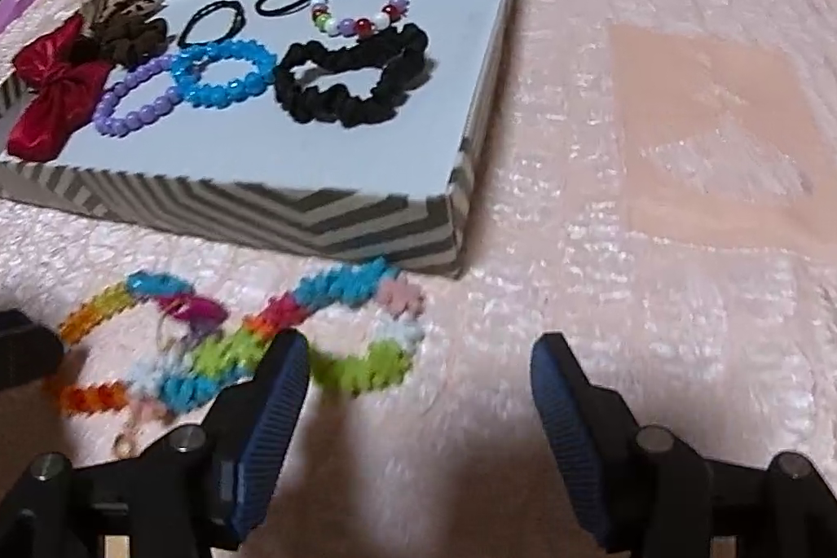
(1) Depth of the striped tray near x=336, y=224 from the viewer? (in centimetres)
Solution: I'd say 14.2 cm.
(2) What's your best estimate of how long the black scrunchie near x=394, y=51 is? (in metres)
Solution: I'd say 0.068 m.
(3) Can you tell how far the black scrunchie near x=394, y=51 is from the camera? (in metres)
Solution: Approximately 0.225 m.
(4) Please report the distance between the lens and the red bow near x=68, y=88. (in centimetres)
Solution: Looks like 24.9 cm.
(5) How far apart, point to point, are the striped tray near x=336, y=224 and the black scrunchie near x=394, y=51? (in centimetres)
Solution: Looks like 11.5 cm.
